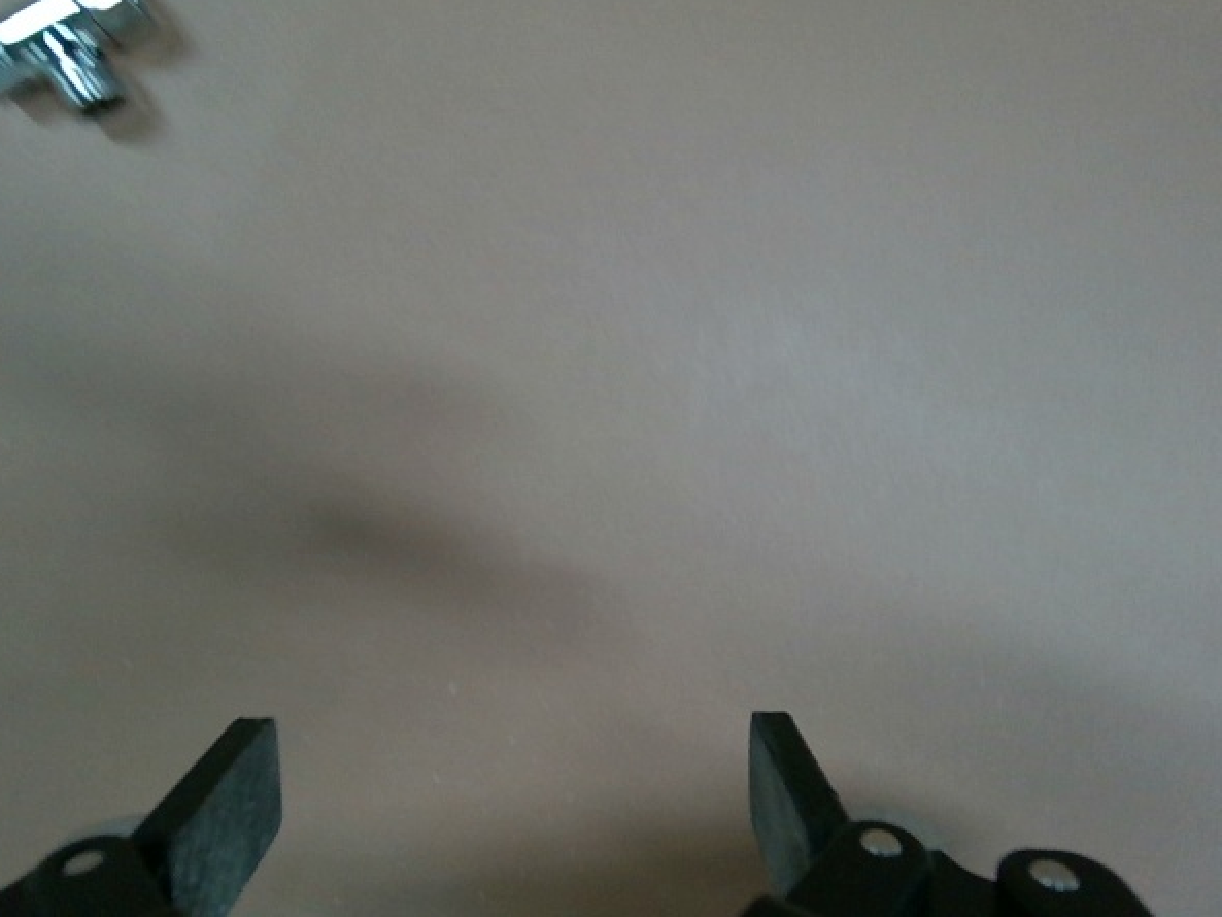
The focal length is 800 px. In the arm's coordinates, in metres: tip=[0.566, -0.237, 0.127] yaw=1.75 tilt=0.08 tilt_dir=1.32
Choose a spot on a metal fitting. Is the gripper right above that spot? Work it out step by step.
Metal fitting: at (56, 36)
Going straight down, the gripper lands at: (515, 556)
Offset right in the picture: about -0.140 m
Offset up in the picture: about 0.179 m
Picture right, in the arm's axes = (cos(yaw), sin(yaw)) = (cos(1.75), sin(1.75)) = (-0.178, 0.984)
Picture up, in the arm's axes = (-sin(yaw), cos(yaw)) = (-0.984, -0.178)
Move = offset right * picture right + offset up * picture up = -0.140 * (-0.178, 0.984) + 0.179 * (-0.984, -0.178) = (-0.151, -0.170) m
New position = tip + move = (0.566, -0.237) + (-0.151, -0.170) = (0.415, -0.407) m
Length of the move = sqrt((-0.151)^2 + (-0.170)^2) = 0.227 m
Lined up (within 0.02 m)? 0.227 >= 0.02, so no
